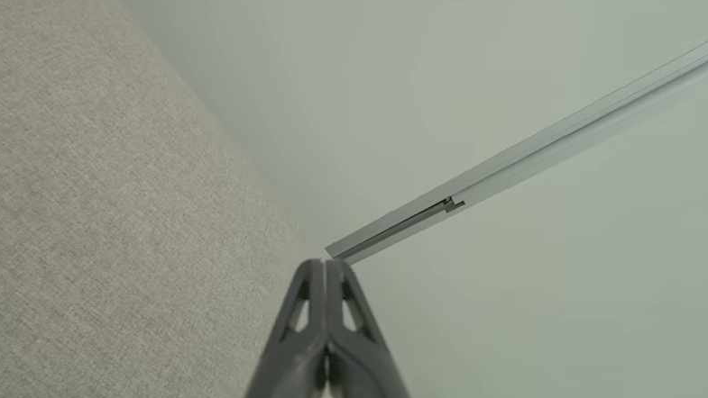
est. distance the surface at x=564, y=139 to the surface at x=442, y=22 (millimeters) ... 280
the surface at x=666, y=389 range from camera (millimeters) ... 979
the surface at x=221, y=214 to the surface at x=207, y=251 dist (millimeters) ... 46
